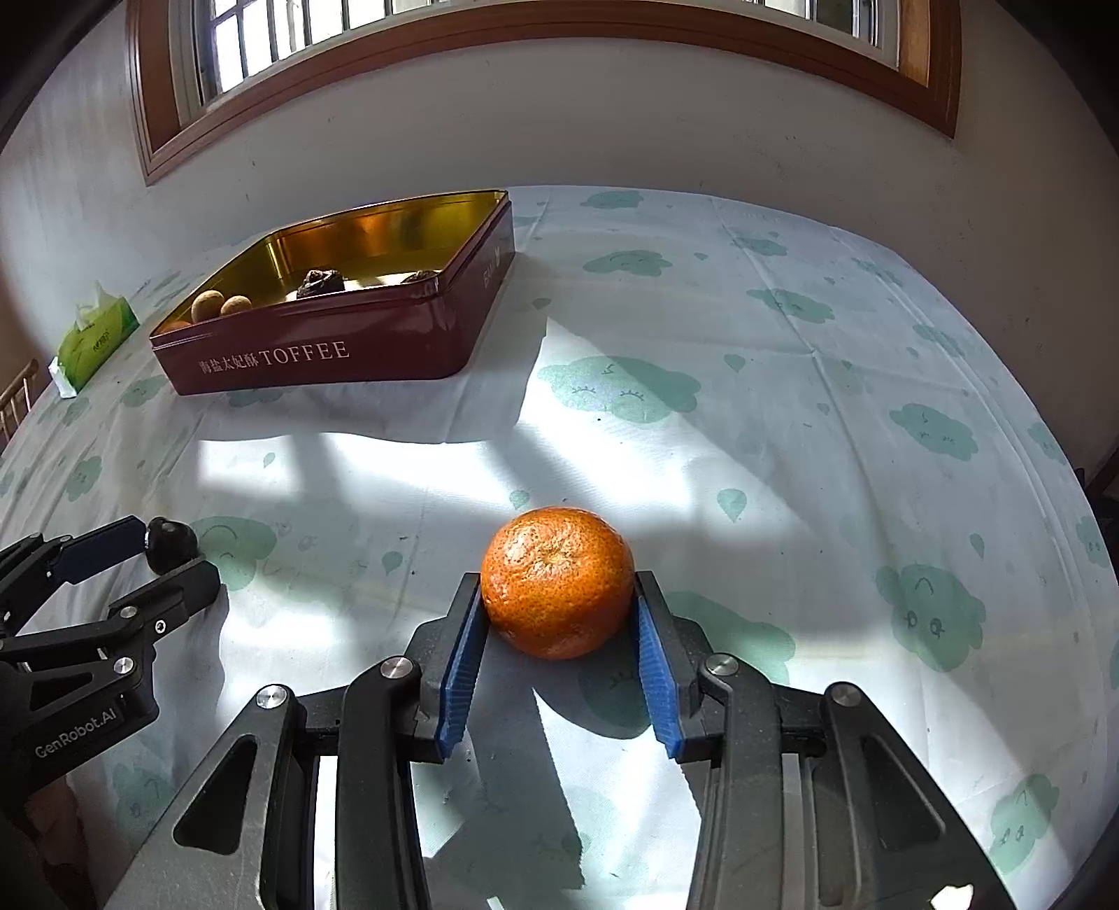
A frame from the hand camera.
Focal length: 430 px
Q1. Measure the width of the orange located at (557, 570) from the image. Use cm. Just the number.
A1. 3.8

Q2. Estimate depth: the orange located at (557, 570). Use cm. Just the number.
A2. 10.1

